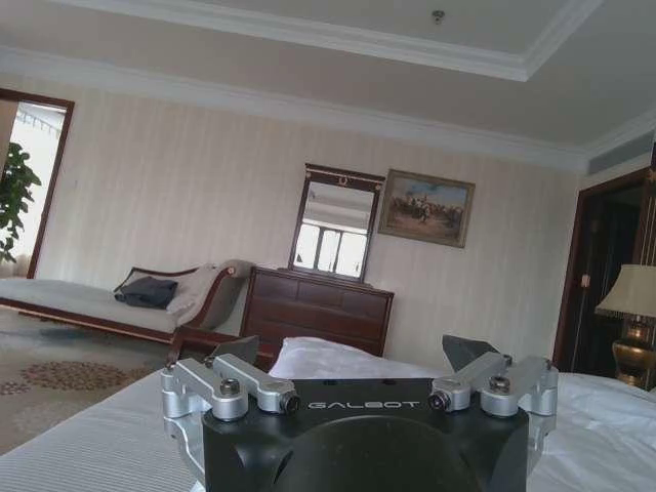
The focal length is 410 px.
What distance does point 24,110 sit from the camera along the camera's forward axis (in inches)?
159.03

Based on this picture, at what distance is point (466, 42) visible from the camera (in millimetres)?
2675

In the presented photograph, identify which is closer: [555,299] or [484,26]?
[484,26]

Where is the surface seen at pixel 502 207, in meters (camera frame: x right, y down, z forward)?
(1.596, -0.404, 3.712)

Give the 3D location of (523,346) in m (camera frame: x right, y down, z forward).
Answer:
(1.749, 0.863, 3.630)

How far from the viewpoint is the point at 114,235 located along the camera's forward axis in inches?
148.73

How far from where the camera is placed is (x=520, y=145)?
12.260ft

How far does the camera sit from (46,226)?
12.448 feet

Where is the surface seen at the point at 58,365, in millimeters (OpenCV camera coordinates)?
(-1782, 752, 2641)

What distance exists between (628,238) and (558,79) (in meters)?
1.53

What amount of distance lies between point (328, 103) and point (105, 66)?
2182 mm

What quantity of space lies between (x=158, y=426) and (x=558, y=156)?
3935mm

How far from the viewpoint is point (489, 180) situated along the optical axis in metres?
3.73

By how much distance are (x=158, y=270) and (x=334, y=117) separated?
2180 mm

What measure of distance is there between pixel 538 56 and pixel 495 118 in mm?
864

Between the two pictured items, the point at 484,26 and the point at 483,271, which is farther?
the point at 483,271

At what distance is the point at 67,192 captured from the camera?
381.1cm

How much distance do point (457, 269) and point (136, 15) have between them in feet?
10.68

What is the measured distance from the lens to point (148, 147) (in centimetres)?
382.3

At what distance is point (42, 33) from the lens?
3.45 meters

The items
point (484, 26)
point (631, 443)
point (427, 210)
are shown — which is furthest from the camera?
point (427, 210)

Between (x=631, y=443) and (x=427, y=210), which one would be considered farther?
(x=427, y=210)

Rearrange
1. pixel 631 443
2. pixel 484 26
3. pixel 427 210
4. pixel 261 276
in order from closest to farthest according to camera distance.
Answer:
pixel 631 443 < pixel 484 26 < pixel 261 276 < pixel 427 210
